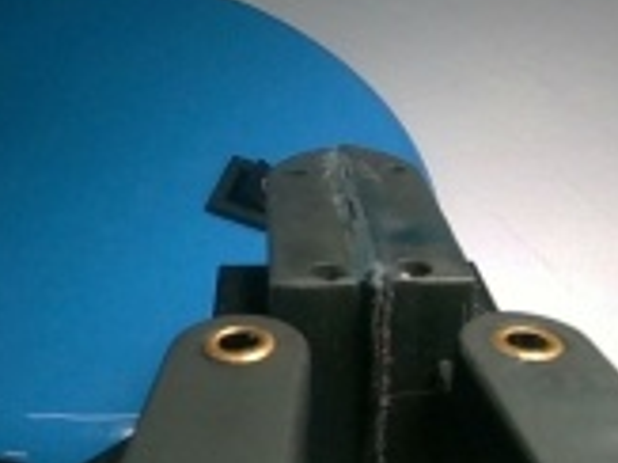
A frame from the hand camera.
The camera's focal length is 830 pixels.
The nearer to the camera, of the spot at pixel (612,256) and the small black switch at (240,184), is the small black switch at (240,184).
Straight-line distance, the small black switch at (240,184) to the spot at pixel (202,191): 0.7 cm.
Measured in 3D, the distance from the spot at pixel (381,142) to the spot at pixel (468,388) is 10.7 cm.
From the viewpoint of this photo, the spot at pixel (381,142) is 17.6 cm away.
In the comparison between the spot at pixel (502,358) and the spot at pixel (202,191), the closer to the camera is the spot at pixel (502,358).
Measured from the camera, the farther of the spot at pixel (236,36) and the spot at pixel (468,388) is the spot at pixel (236,36).
